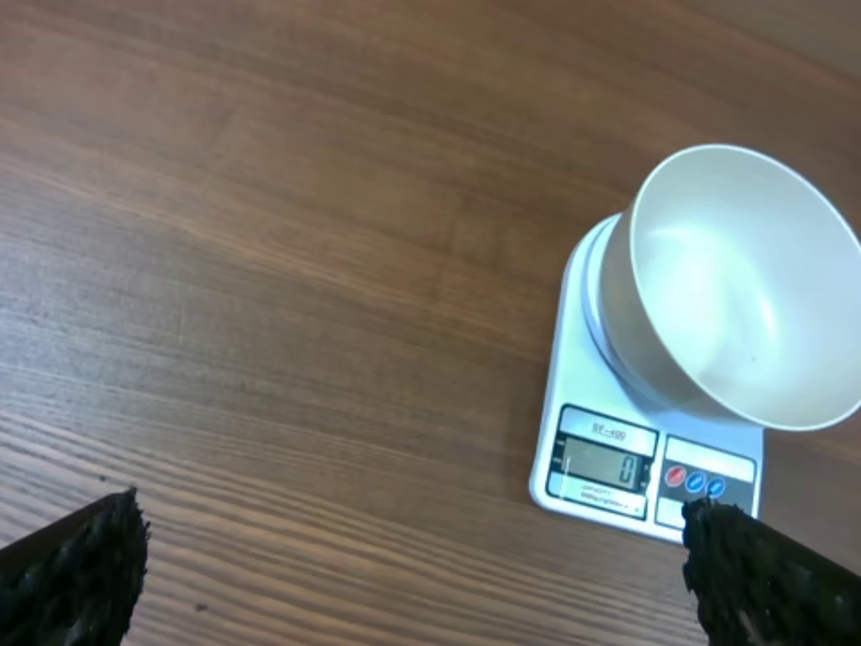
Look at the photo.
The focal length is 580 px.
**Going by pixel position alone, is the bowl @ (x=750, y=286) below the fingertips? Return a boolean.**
false

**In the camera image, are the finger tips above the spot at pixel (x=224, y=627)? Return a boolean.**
true

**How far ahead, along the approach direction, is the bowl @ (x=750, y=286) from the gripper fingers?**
29.2 centimetres

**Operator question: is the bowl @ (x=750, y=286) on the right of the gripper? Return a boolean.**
true

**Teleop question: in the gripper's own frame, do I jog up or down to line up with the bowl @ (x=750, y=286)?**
down

